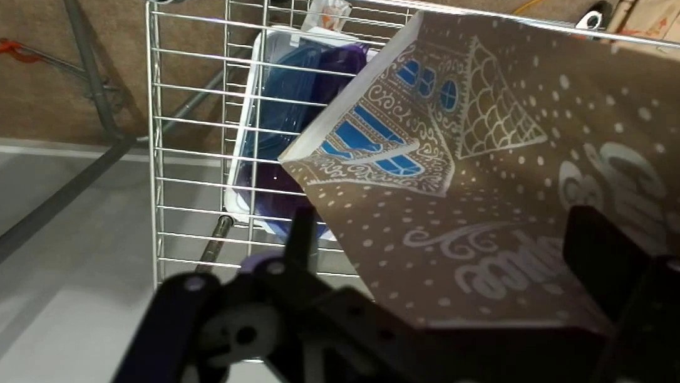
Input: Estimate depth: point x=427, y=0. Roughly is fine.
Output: 4 feet.
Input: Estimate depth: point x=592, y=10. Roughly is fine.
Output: 4 feet.
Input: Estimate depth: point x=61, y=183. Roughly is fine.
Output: 4 feet.
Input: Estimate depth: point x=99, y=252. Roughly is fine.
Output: 3 feet.
